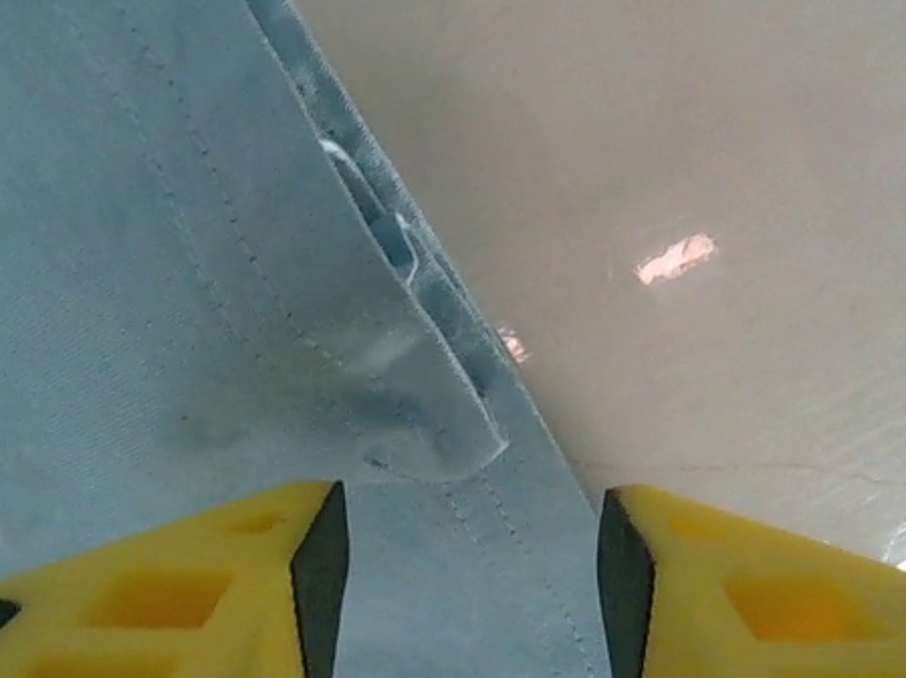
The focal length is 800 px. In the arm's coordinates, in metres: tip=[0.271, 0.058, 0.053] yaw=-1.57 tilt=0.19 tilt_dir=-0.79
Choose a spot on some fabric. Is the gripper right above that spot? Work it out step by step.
Fabric: pixel (138, 289)
Spot straight below the gripper: (445, 379)
Gap right in the picture ≈ -0.045 m
Gap up in the picture ≈ 0.017 m
Picture right, in the arm's axes = (cos(yaw), sin(yaw)) = (cos(-1.57), sin(-1.57)) = (0.001, -1.000)
Picture up, in the arm's axes = (-sin(yaw), cos(yaw)) = (1.000, 0.001)
Move = gap right * picture right + gap up * picture up = -0.045 * (0.001, -1.000) + 0.017 * (1.000, 0.001) = (0.017, 0.045) m
New position = tip + move = (0.271, 0.058) + (0.017, 0.045) = (0.288, 0.103) m
Distance to move = sqrt(0.017^2 + 0.045^2) = 0.048 m
Lined up (within 0.02 m)? 0.048 >= 0.02, so no
